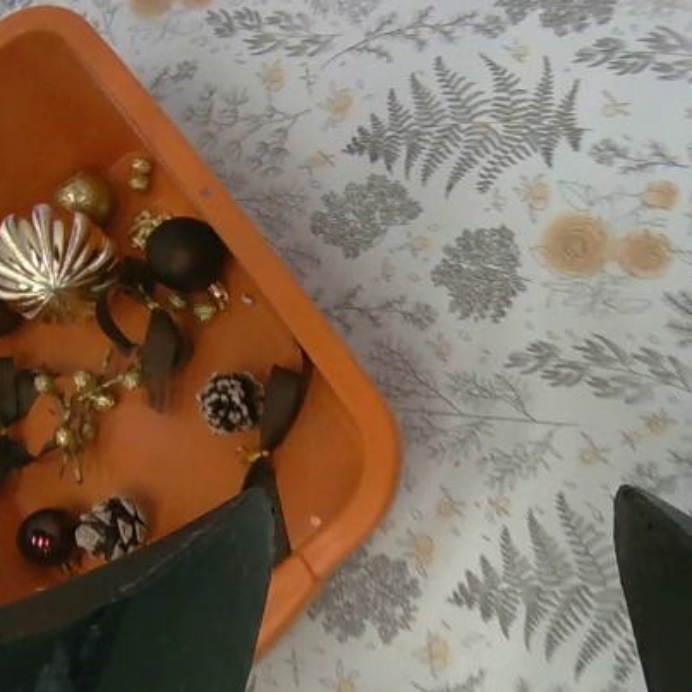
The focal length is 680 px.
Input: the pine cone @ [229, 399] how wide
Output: 0.035m
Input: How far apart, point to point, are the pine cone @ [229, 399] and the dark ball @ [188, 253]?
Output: 0.099m
